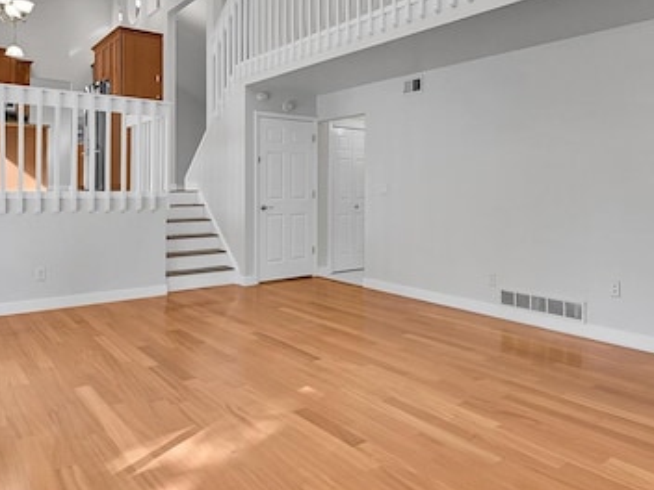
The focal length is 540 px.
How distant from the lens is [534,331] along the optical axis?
15.0ft

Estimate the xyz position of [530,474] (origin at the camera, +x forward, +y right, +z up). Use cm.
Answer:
(231, 85, -94)

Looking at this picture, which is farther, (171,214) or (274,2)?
(171,214)

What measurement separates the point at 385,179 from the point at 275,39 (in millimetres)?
2023

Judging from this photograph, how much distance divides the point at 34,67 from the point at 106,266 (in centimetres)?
729

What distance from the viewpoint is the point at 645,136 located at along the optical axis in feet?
12.7

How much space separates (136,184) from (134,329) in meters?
1.88

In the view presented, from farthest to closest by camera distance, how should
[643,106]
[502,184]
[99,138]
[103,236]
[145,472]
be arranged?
[99,138], [103,236], [502,184], [643,106], [145,472]

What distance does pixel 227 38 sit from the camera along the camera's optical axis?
7053 mm

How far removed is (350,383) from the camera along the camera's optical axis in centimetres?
340

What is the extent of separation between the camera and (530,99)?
15.1 ft

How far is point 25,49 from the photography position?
35.2 ft

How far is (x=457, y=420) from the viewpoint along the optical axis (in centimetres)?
284

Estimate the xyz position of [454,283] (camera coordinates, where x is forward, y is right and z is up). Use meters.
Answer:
(5.49, 1.31, -0.37)

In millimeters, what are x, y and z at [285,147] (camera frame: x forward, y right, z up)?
(7003, -528, 1293)

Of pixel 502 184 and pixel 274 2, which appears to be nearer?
pixel 502 184

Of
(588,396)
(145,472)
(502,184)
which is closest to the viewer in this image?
(145,472)

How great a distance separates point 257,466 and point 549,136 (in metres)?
3.57

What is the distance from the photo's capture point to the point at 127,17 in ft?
34.5

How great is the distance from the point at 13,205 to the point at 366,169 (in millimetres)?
3702

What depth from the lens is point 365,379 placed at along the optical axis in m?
3.46

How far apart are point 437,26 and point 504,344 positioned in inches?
99.2

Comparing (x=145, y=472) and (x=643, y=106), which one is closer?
(x=145, y=472)
